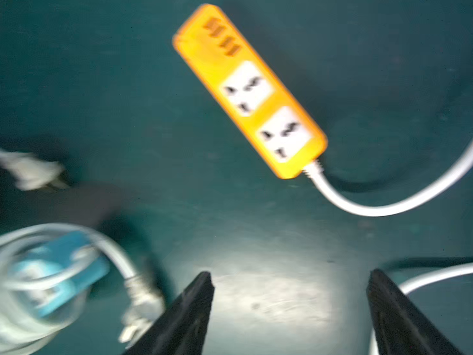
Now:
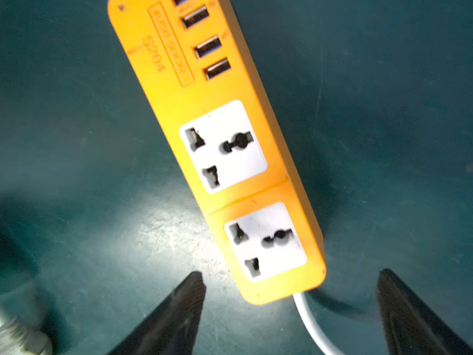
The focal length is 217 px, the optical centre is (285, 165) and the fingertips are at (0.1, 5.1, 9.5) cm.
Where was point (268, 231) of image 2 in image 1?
[283, 126]
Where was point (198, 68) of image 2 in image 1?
[223, 53]
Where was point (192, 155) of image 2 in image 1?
[229, 98]
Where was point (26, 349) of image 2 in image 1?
[151, 292]
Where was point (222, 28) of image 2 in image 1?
[229, 30]
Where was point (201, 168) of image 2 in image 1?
[236, 104]
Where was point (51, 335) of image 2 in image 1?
[163, 291]
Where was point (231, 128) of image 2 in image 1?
[247, 77]
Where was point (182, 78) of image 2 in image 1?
[215, 61]
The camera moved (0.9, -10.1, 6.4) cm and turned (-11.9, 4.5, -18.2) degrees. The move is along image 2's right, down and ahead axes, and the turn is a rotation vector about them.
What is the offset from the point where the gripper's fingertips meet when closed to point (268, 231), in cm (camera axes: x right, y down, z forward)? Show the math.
Same point in image 1: (283, 126)
Lens distortion: small
With the camera's turn undone = (283, 126) rotated by (11.9, -4.5, 18.2) degrees = (286, 76)
Shift in y = 76 − 231 = -155 px
Pixels from centre = 76 − 165 = -89 px
Depth = (focal length × move down − pixels from centre × move ahead) ÷ shift = (217 × (-10.1) − (-89) × 6.4) ÷ (-155) = (-2191.7 − (-569.6)) ÷ (-155) = -1622.1 ÷ (-155) = 10.5 cm
Right of the camera ≈ -0.8 cm
Down from the camera ≈ 3.0 cm
Offset = (right, down, depth) − fingertips = (-0.8, 3.0, 10.5) − (0.1, 5.1, 9.5) = (-0.9, -2.1, 1.0) cm
Between the fingers? no
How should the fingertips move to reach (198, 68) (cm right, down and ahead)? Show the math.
Same point in image 1: (223, 53)
Lens distortion: small, but non-square pixels can throw off triangulation
Depth by eye ≈ 9.6 cm
Right of the camera ≈ -3.8 cm
Down from the camera ≈ -4.0 cm
Offset = (right, down, depth) − fingertips = (-3.8, -4.0, 9.6) − (0.1, 5.1, 9.5) = (-3.9, -9.1, 0.1) cm
Between the fingers? no
